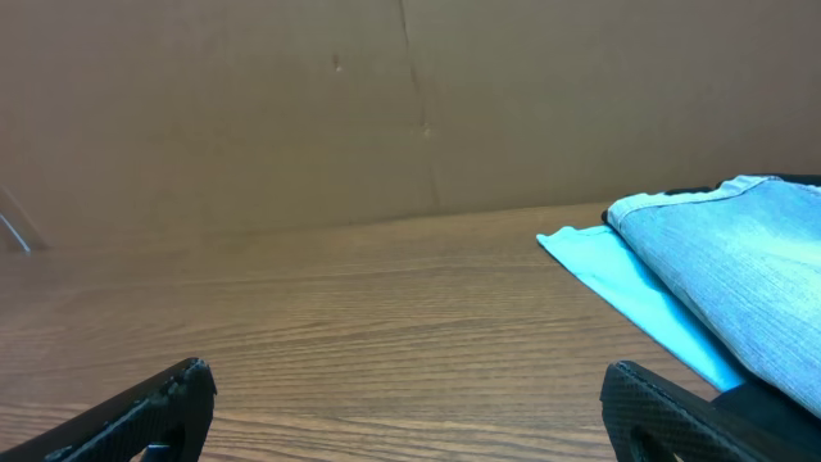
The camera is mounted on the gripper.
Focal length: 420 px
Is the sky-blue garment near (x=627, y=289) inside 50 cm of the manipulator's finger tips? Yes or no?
yes
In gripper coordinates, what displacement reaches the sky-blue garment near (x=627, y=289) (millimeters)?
right 210 / down 146 / forward 267
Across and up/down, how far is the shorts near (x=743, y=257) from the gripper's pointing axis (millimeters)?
right 259 / down 81
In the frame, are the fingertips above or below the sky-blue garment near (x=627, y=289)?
below
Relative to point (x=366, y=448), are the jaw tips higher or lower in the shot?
higher
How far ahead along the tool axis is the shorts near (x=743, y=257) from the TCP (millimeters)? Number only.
211
